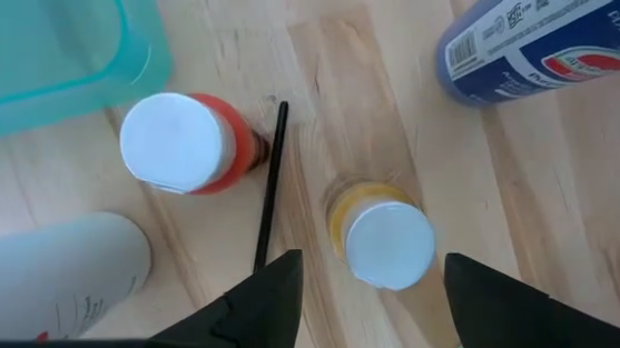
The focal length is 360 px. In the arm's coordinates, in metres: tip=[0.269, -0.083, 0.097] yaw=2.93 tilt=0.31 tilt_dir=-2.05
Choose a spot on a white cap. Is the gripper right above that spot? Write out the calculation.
White cap: pixel (390, 244)
Going straight down, the gripper lands at: (375, 266)
Error right in the picture ~ 0.005 m
Error up in the picture ~ 0.007 m
Picture right, in the arm's axes = (cos(yaw), sin(yaw)) = (cos(2.93), sin(2.93)) = (-0.978, 0.210)
Picture up, in the arm's axes = (-sin(yaw), cos(yaw)) = (-0.210, -0.978)
Move = error right * picture right + error up * picture up = 0.005 * (-0.978, 0.210) + 0.007 * (-0.210, -0.978) = (-0.006, -0.006) m
New position = tip + move = (0.269, -0.083) + (-0.006, -0.006) = (0.263, -0.089) m
Length of the move = sqrt((-0.006)**2 + (-0.006)**2) = 0.008 m
Lined up (within 0.02 m)? 0.008 < 0.02, so yes
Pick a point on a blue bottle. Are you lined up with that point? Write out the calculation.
Blue bottle: pixel (545, 46)
Going straight down, the gripper lands at: (375, 266)
Error right in the picture ~ 0.056 m
Error up in the picture ~ 0.069 m
Picture right, in the arm's axes = (cos(yaw), sin(yaw)) = (cos(2.93), sin(2.93)) = (-0.978, 0.210)
Picture up, in the arm's axes = (-sin(yaw), cos(yaw)) = (-0.210, -0.978)
Move = error right * picture right + error up * picture up = 0.056 * (-0.978, 0.210) + 0.069 * (-0.210, -0.978) = (-0.069, -0.056) m
New position = tip + move = (0.269, -0.083) + (-0.069, -0.056) = (0.200, -0.139) m
Length of the move = sqrt((-0.069)**2 + (-0.056)**2) = 0.089 m
Lined up (within 0.02 m)? 0.089 >= 0.02, so no
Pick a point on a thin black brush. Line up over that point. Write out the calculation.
Thin black brush: pixel (269, 184)
Going straight down, the gripper lands at: (375, 266)
Error right in the picture ~ -0.042 m
Error up in the picture ~ 0.026 m
Picture right, in the arm's axes = (cos(yaw), sin(yaw)) = (cos(2.93), sin(2.93)) = (-0.978, 0.210)
Picture up, in the arm's axes = (-sin(yaw), cos(yaw)) = (-0.210, -0.978)
Move = error right * picture right + error up * picture up = -0.042 * (-0.978, 0.210) + 0.026 * (-0.210, -0.978) = (0.036, -0.034) m
New position = tip + move = (0.269, -0.083) + (0.036, -0.034) = (0.305, -0.117) m
Length of the move = sqrt(0.036**2 + (-0.034)**2) = 0.050 m
Already lined up (within 0.02 m)? 0.050 >= 0.02, so no
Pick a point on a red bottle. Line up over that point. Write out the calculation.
Red bottle: pixel (181, 142)
Going straight down, the gripper lands at: (375, 266)
Error right in the picture ~ -0.054 m
Error up in the picture ~ 0.037 m
Picture right, in the arm's axes = (cos(yaw), sin(yaw)) = (cos(2.93), sin(2.93)) = (-0.978, 0.210)
Picture up, in the arm's axes = (-sin(yaw), cos(yaw)) = (-0.210, -0.978)
Move = error right * picture right + error up * picture up = -0.054 * (-0.978, 0.210) + 0.037 * (-0.210, -0.978) = (0.045, -0.048) m
New position = tip + move = (0.269, -0.083) + (0.045, -0.048) = (0.314, -0.131) m
Length of the move = sqrt(0.045**2 + (-0.048)**2) = 0.066 m
Already lined up (within 0.02 m)? 0.066 >= 0.02, so no
